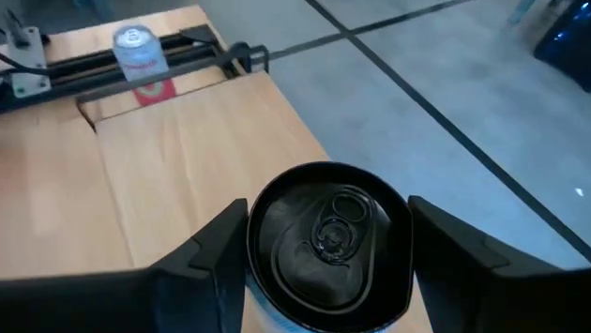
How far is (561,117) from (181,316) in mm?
2211

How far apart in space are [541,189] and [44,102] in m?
1.80

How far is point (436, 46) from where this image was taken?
1.98 m

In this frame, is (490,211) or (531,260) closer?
(531,260)

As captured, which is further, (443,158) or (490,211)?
(443,158)

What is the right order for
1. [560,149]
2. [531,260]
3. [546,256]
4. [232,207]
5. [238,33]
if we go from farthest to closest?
1. [238,33]
2. [560,149]
3. [546,256]
4. [232,207]
5. [531,260]

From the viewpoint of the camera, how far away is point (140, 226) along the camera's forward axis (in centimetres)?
25.6

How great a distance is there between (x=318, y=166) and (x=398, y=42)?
214.1cm

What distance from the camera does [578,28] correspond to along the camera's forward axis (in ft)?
5.77

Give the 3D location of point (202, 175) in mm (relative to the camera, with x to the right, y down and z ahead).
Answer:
(-88, 9, 288)

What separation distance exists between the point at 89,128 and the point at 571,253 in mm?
1676

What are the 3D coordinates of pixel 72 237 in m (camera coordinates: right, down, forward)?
(-0.288, 0.092, 0.391)

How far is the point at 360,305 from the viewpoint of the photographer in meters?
0.09

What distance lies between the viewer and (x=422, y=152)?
4.809 feet

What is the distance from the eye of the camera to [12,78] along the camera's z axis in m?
0.50

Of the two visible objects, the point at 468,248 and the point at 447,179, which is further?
the point at 447,179

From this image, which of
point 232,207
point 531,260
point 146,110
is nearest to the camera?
point 531,260

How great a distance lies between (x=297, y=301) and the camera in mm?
90

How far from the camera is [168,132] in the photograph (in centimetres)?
31.4

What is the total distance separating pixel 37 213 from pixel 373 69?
5.702 ft

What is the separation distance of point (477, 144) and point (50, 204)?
167.1cm

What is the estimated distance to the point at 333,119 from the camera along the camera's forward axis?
155.6 centimetres

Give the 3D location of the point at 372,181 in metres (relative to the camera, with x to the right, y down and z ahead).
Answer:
(0.027, 0.005, 0.105)
